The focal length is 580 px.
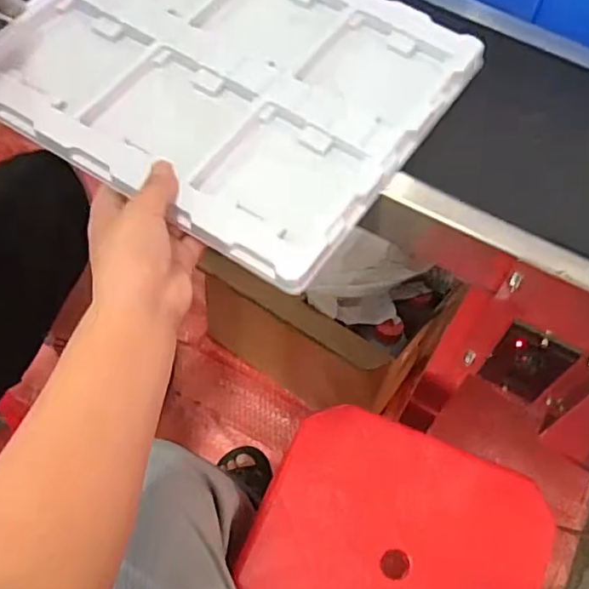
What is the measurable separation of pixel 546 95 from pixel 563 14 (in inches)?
6.47

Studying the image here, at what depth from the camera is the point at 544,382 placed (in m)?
0.494

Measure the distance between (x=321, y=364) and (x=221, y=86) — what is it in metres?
0.583

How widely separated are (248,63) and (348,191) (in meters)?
0.145

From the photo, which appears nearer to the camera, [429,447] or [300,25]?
[300,25]

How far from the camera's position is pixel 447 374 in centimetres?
57.7

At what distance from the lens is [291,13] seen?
529 millimetres

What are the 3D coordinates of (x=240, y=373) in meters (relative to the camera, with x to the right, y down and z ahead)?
(-0.105, 0.165, 1.146)

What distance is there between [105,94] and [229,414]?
0.755 metres

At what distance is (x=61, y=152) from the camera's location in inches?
17.55

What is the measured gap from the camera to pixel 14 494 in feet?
0.909

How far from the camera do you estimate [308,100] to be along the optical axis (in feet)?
1.562

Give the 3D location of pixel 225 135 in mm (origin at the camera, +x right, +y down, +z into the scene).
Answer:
(-49, -111, 458)

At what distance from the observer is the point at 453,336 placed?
20.85 inches

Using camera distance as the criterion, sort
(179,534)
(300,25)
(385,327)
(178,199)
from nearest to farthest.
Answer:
1. (178,199)
2. (179,534)
3. (300,25)
4. (385,327)

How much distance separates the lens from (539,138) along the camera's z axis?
587 mm

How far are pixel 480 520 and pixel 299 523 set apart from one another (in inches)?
7.58

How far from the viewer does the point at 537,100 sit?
0.580 metres

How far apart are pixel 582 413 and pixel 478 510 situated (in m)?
0.603

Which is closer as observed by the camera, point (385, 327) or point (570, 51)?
point (570, 51)

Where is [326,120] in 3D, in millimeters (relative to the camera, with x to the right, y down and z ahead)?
(26, -125, 468)

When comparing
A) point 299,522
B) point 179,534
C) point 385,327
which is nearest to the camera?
point 179,534

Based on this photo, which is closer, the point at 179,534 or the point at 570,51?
the point at 179,534
